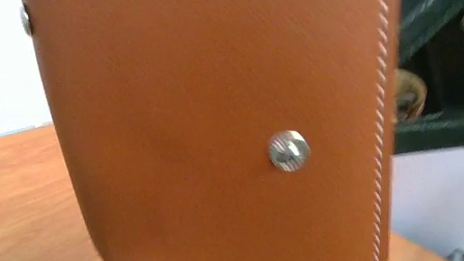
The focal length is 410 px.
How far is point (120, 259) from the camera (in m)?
0.101
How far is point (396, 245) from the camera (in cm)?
68.9
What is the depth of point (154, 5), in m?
0.073
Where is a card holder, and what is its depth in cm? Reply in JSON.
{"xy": [218, 74], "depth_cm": 7.7}
